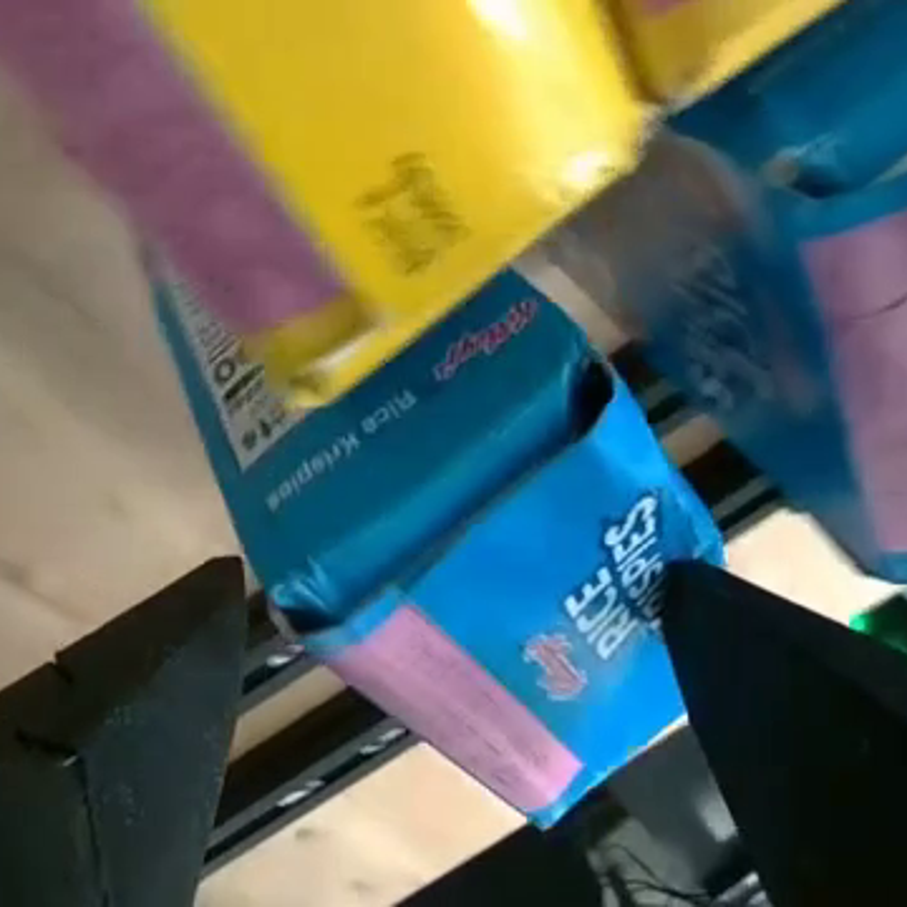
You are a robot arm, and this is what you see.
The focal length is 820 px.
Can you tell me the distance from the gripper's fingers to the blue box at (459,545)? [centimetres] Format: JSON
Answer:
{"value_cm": 2.1}
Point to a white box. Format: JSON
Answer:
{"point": null}
